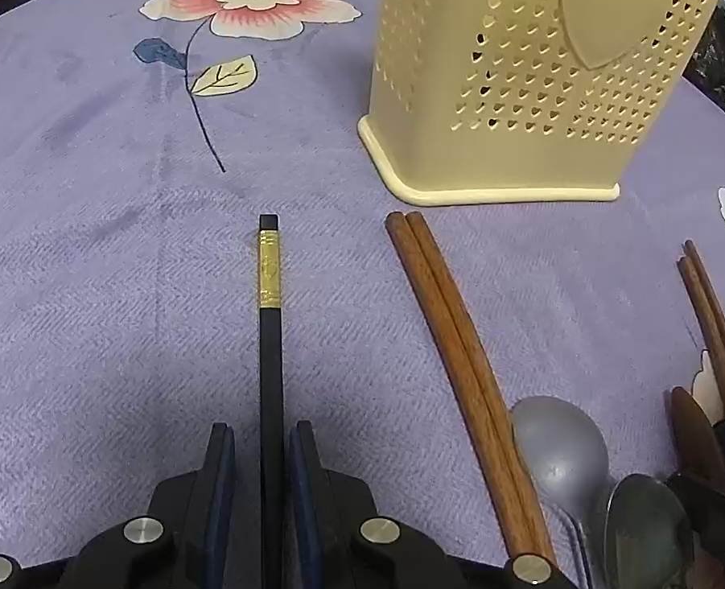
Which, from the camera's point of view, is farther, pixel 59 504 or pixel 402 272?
pixel 402 272

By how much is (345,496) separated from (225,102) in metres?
0.19

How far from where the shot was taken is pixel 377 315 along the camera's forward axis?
0.514ft

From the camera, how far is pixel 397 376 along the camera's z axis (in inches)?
5.69

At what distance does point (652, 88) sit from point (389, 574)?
0.21 metres

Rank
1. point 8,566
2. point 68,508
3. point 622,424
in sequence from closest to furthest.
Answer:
point 8,566 < point 68,508 < point 622,424

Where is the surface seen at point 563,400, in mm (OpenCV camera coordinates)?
(67, 33, 151)

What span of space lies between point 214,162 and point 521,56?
12.5cm

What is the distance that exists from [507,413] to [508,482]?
0.070 feet

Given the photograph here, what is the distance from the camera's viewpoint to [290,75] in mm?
243

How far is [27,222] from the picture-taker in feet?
0.50

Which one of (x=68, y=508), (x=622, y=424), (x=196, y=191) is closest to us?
(x=68, y=508)

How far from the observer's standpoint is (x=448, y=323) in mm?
155

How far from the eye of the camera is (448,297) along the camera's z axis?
0.532ft

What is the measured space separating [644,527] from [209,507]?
4.56 inches

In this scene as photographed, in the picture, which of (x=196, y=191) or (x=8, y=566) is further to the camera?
(x=196, y=191)

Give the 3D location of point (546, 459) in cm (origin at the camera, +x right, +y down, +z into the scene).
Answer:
(5.7, 4.8, 13.6)

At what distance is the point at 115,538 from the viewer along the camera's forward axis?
0.07 m

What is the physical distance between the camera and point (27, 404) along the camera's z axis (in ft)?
0.37

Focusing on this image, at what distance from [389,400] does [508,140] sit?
111mm

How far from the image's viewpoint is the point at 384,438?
132 millimetres

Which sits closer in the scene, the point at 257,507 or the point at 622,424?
the point at 257,507

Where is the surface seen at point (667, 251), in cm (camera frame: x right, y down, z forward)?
(15.5, -2.2, 21.4)
